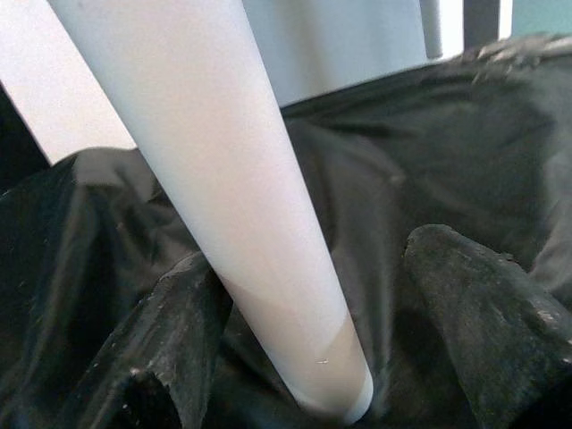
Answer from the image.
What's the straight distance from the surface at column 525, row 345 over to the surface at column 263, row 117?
5.9cm.
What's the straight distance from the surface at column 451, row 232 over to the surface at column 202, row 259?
6.1cm.
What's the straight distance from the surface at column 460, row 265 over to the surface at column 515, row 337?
1.9cm.
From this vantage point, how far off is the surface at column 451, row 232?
8.9cm.
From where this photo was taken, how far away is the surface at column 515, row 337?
6.2cm.
